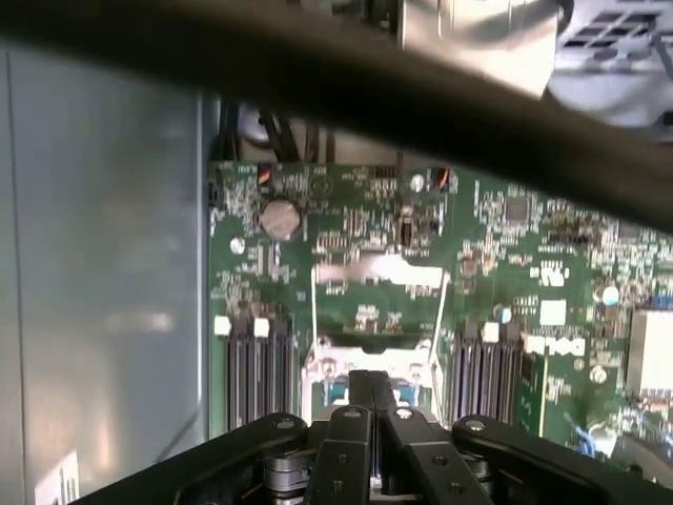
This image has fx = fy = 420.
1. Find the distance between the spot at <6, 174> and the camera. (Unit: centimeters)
About 9.3 cm.
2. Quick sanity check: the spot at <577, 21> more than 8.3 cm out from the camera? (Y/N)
Y.
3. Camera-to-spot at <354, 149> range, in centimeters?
About 22.7 cm.
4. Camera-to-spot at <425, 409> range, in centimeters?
About 22.4 cm.
